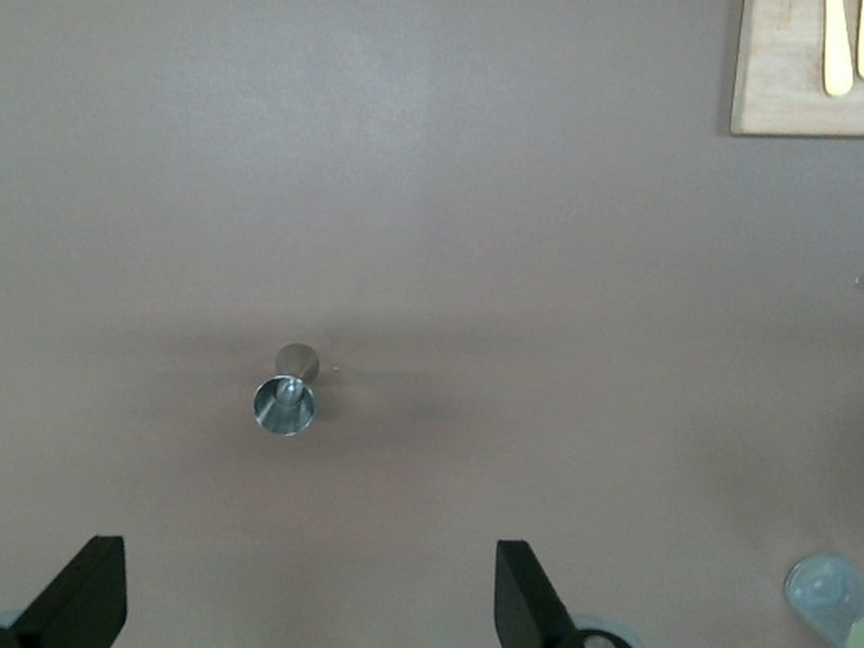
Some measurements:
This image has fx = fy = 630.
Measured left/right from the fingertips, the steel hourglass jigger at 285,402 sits 0.043 metres left.
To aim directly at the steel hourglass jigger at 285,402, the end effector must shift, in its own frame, down.
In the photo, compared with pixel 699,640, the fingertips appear higher.
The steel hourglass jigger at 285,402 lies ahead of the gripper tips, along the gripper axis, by 0.322 metres.
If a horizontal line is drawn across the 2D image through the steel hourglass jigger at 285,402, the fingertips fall below it.
